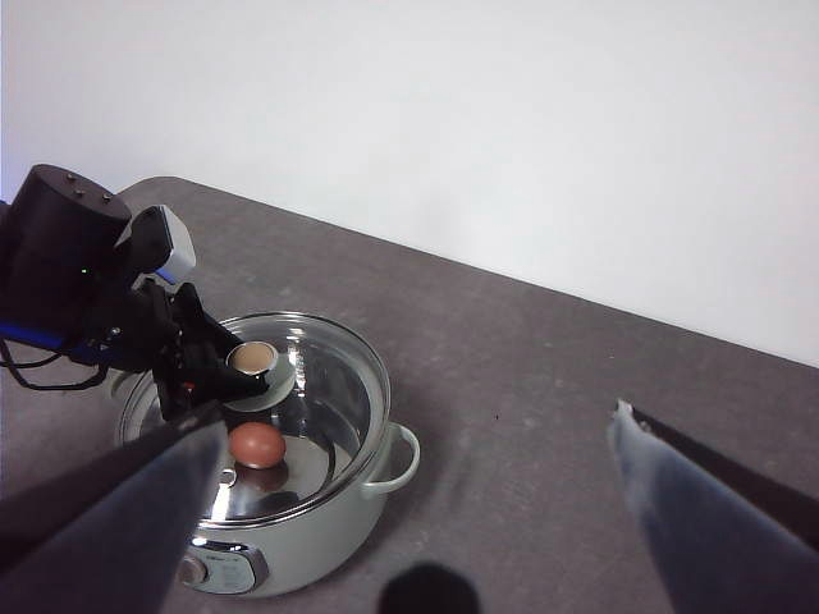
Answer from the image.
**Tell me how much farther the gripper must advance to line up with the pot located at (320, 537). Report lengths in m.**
0.264 m in the pointing direction.

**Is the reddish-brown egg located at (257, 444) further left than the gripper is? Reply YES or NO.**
YES

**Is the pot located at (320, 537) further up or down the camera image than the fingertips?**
In the camera image, the pot located at (320, 537) appears further down.

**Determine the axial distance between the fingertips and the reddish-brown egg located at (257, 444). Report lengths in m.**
Roughly 0.342 m.

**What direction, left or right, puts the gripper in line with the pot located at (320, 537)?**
Left.

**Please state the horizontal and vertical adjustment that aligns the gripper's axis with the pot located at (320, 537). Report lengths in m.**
Move the gripper 0.082 m to the left and 0.283 m down.

